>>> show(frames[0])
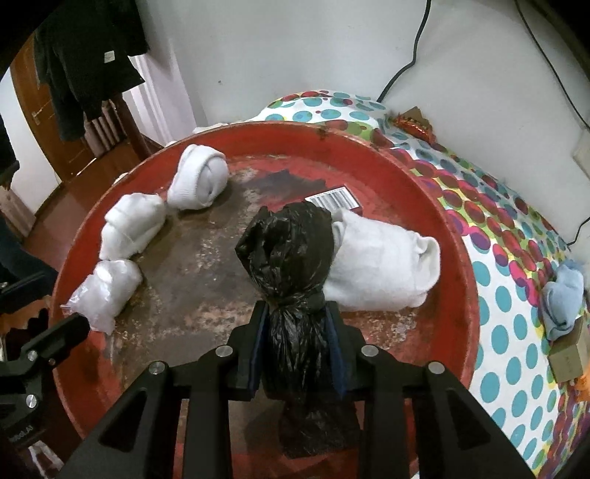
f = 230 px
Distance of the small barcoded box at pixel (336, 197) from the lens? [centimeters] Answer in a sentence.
It's roughly 15cm from the lens.
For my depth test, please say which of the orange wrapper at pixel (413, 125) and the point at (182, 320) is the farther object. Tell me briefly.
The orange wrapper at pixel (413, 125), by depth.
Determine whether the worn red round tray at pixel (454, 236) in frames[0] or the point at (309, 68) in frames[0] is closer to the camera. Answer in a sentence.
The nearer one is the worn red round tray at pixel (454, 236) in frames[0].
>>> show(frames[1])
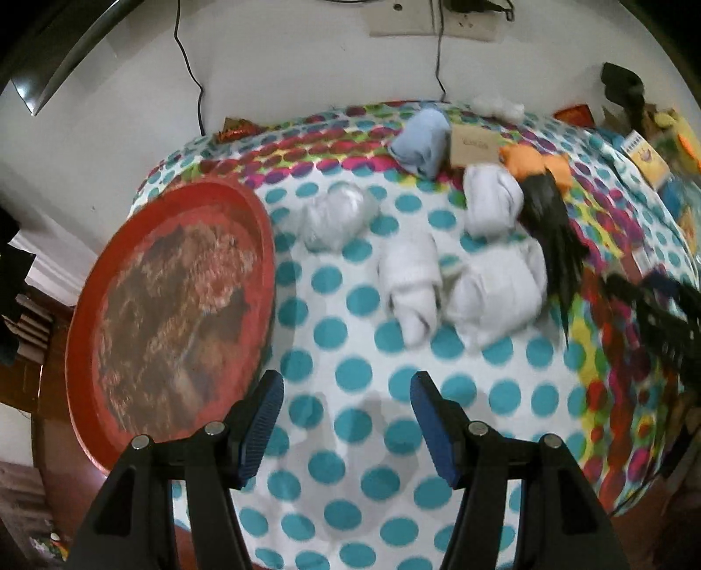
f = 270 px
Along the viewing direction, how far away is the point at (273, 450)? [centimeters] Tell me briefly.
Close to 16cm.
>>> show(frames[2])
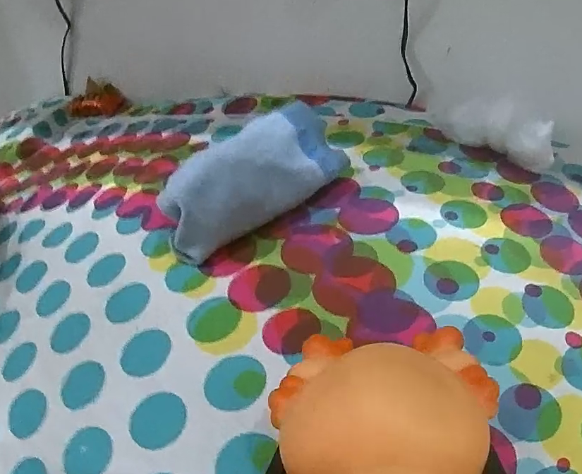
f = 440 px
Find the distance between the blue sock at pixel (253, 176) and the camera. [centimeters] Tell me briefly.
About 20cm from the camera.
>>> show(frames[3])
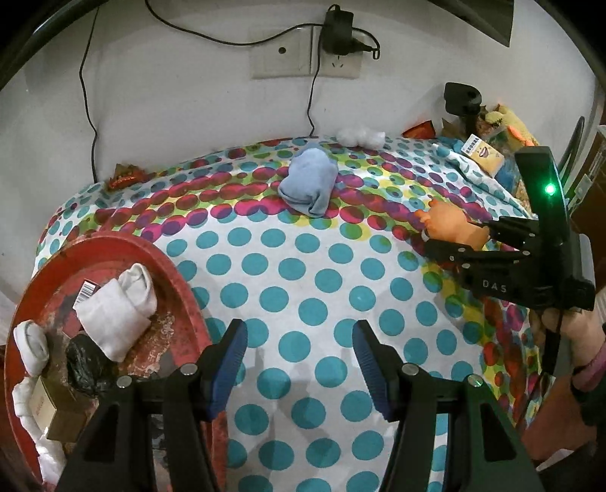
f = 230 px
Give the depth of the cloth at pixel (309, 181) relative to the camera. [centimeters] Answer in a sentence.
It's about 22cm away.
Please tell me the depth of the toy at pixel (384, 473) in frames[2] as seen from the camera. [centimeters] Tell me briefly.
Maybe 7cm.
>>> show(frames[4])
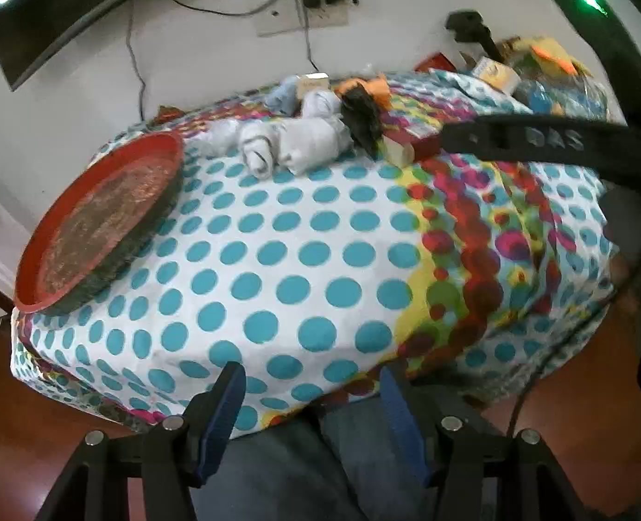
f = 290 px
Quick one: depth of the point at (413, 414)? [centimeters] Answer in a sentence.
The point at (413, 414) sits about 7cm away.
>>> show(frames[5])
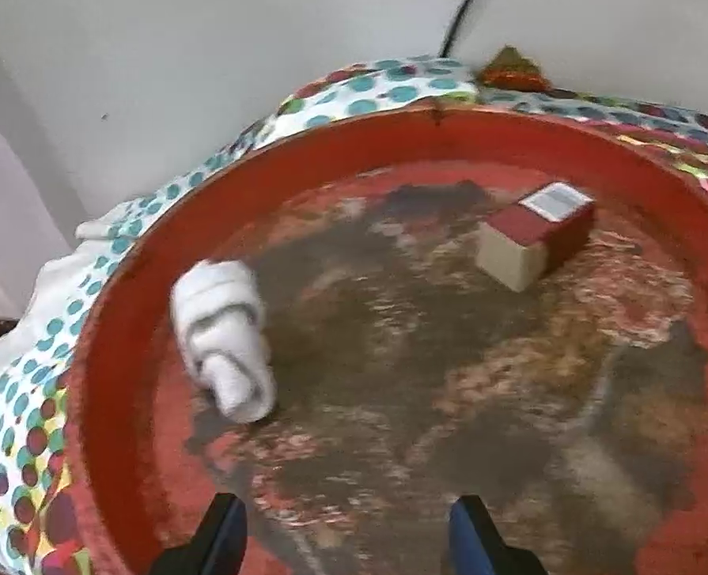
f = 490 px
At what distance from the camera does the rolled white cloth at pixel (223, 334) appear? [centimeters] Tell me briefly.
About 18cm from the camera.
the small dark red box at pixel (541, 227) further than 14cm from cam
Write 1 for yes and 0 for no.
1
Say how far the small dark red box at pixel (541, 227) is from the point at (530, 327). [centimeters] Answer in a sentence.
The distance is about 5cm.
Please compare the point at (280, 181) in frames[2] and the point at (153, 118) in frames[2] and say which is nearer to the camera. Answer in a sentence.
The point at (280, 181) in frames[2] is nearer.
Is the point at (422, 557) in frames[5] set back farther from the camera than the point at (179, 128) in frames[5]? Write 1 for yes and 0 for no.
0
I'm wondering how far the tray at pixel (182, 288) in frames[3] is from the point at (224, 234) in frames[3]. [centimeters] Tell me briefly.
Approximately 9cm.
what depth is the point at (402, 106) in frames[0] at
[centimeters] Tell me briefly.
Approximately 26cm.
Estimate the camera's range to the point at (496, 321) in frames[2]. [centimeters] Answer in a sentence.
It's 16cm away.
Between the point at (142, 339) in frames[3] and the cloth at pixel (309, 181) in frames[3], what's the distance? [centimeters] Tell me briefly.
Around 22cm, point to point.
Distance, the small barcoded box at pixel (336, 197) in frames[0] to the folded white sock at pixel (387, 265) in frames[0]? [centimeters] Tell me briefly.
Around 7cm.
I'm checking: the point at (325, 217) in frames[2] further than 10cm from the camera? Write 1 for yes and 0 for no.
1
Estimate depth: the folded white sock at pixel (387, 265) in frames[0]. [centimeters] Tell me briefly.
About 11cm.
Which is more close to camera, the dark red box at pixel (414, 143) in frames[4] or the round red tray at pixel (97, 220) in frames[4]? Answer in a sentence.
That's the dark red box.
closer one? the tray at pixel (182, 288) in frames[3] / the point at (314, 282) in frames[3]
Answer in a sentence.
I'd say the tray at pixel (182, 288) in frames[3].
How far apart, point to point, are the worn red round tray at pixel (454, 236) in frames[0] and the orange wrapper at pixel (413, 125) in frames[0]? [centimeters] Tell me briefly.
21cm or so.
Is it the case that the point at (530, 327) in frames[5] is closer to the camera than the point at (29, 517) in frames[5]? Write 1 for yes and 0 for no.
1
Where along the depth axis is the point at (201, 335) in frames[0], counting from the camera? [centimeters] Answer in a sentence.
It's 13cm away.
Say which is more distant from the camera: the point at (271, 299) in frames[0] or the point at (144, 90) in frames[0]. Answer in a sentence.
It would be the point at (144, 90) in frames[0].
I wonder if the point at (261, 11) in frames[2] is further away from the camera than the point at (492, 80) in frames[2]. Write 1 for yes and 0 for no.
1
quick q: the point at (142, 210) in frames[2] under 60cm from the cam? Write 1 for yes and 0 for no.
1
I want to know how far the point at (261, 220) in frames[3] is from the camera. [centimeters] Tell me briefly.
24cm.
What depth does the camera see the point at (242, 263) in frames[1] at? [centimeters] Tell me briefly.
Approximately 23cm.
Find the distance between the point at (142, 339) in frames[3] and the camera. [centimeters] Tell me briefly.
16cm, roughly.
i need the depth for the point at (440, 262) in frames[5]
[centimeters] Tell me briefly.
Estimated at 25cm.
